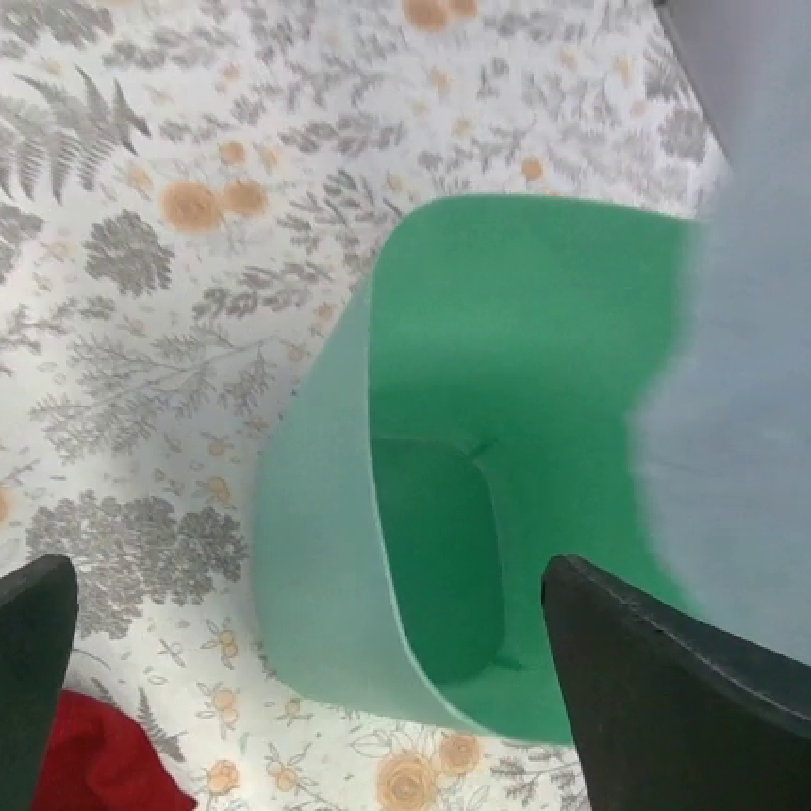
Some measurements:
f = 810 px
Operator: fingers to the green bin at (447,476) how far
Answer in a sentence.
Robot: The green bin is 424 millimetres away.
